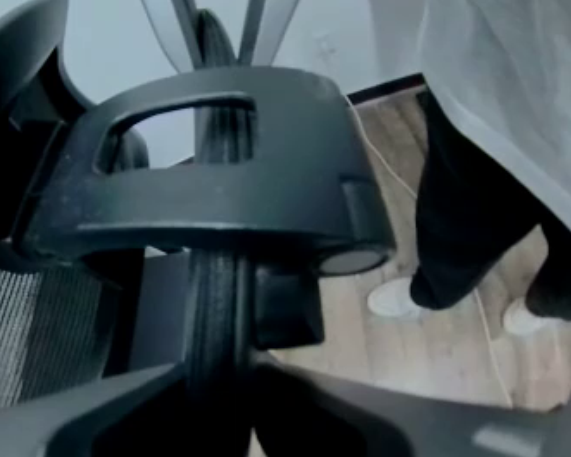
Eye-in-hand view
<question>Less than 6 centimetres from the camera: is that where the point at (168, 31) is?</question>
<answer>no</answer>
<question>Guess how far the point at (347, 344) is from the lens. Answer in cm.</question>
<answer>84.5 centimetres</answer>
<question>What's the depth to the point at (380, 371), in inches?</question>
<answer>30.6 inches</answer>
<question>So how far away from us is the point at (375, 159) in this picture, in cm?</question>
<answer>111.0 centimetres</answer>
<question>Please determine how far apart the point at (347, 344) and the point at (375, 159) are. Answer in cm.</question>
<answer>73.2 centimetres</answer>
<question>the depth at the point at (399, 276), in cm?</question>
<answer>88.4 centimetres</answer>
